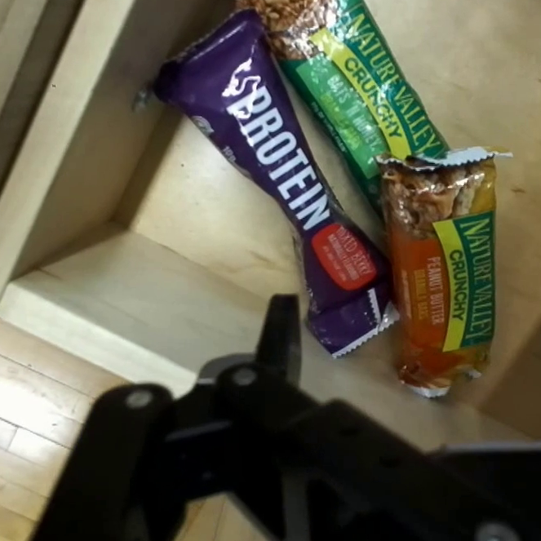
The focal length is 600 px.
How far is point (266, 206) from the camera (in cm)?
27.2
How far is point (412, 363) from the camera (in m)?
0.27
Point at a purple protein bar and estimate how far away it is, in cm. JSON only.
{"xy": [271, 140], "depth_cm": 23.0}
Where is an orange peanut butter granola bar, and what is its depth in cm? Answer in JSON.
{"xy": [437, 286], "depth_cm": 24.3}
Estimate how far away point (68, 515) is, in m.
0.08
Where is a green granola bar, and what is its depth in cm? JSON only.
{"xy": [365, 91], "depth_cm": 23.4}
